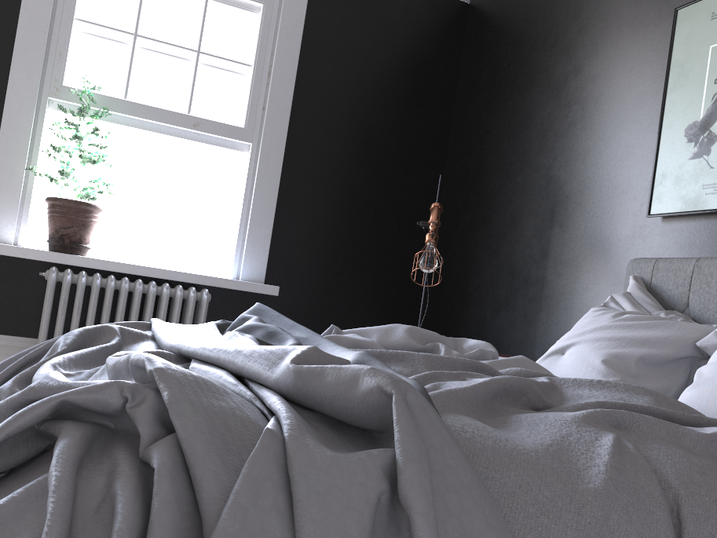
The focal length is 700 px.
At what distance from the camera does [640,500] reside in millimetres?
1249

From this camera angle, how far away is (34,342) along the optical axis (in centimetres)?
458

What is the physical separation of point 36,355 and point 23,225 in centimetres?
268

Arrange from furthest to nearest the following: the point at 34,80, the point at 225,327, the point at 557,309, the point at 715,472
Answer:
the point at 34,80 → the point at 557,309 → the point at 225,327 → the point at 715,472

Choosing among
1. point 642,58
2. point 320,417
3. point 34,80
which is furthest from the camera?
point 34,80

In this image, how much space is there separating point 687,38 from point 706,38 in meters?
0.12

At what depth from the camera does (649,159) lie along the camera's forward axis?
3657 millimetres

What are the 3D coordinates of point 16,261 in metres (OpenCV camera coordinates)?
(-2.24, -0.05, 4.55)

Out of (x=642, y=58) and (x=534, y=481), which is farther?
(x=642, y=58)

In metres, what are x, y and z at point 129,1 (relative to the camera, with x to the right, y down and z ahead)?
(-1.55, -1.81, 4.72)

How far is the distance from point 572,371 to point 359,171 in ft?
10.1

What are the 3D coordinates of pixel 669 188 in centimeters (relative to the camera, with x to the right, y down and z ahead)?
(152, -39, 343)

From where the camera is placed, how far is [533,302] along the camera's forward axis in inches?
172

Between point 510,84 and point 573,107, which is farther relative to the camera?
point 510,84

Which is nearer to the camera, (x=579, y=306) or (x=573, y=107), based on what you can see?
(x=579, y=306)

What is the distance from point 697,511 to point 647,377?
138 centimetres

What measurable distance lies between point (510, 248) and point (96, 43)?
3086 mm

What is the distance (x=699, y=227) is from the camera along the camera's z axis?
10.8ft

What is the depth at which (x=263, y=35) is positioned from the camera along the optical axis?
16.6ft

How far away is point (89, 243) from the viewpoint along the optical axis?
4.50m

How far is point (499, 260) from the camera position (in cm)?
478

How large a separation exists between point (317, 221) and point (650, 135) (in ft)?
8.19

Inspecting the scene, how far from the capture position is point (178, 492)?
89 cm
